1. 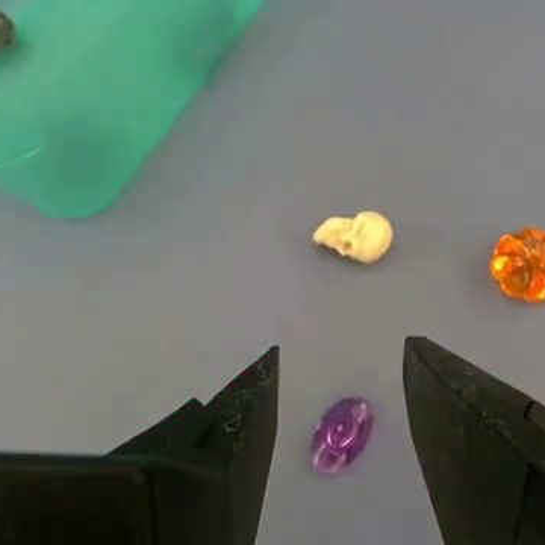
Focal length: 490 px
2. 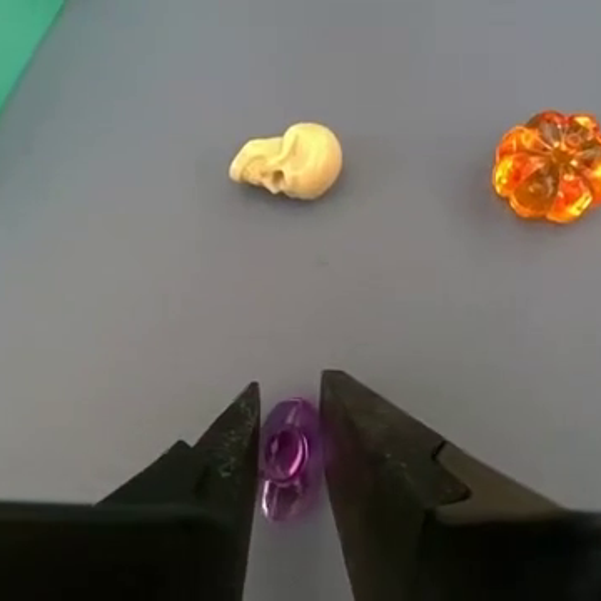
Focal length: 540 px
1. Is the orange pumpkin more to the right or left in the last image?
Right.
